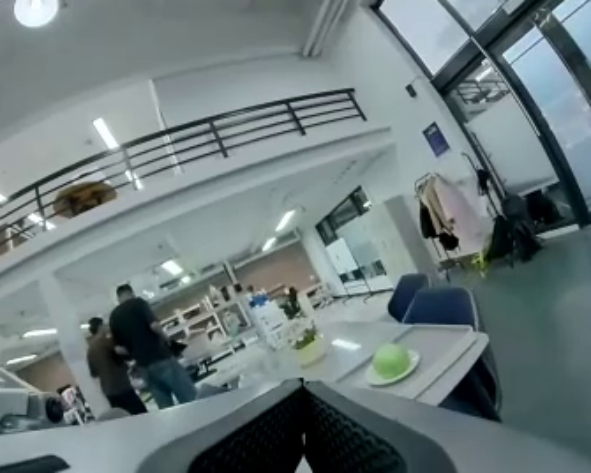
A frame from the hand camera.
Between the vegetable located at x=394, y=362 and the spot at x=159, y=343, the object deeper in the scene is the spot at x=159, y=343.
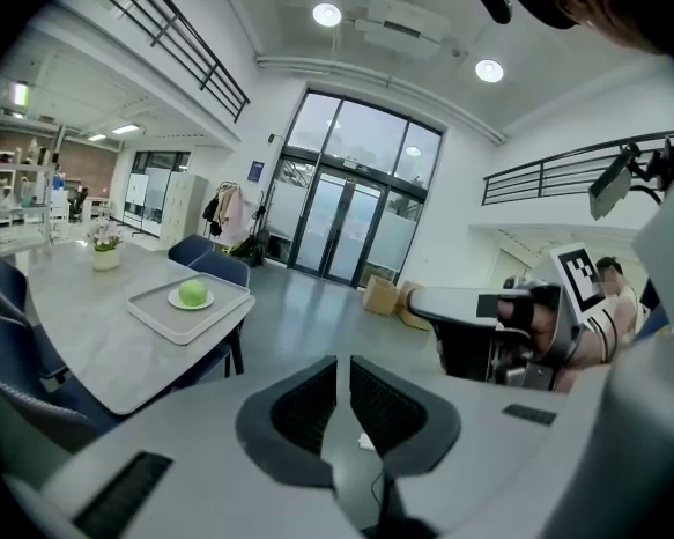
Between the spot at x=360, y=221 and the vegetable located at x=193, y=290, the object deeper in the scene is the spot at x=360, y=221.
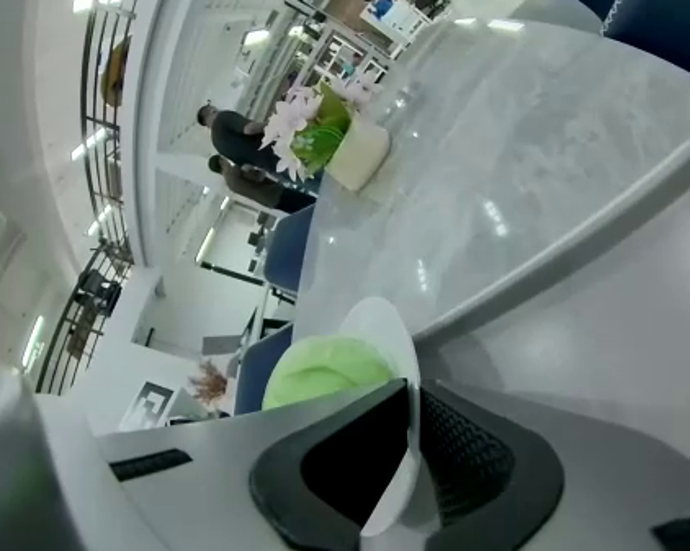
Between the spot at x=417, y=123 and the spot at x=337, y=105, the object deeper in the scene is the spot at x=337, y=105.
